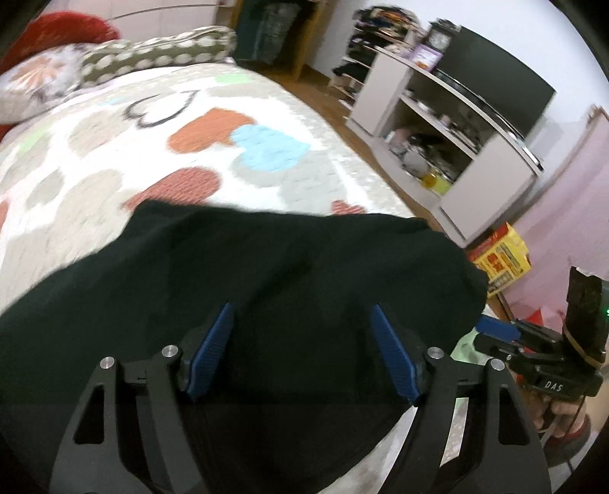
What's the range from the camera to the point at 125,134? Estimated at 21.8 centimeters.
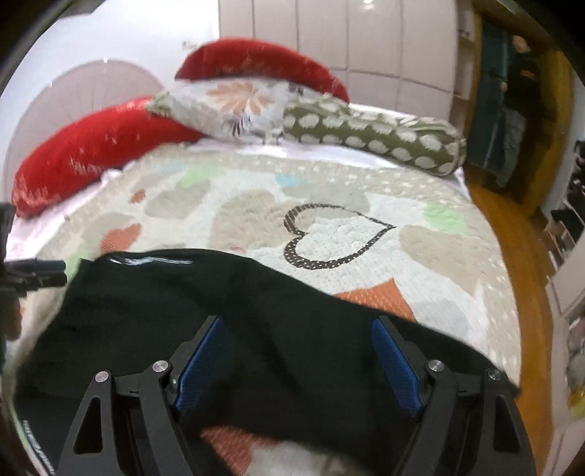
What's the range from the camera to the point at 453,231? Estimated at 24.9 centimeters.
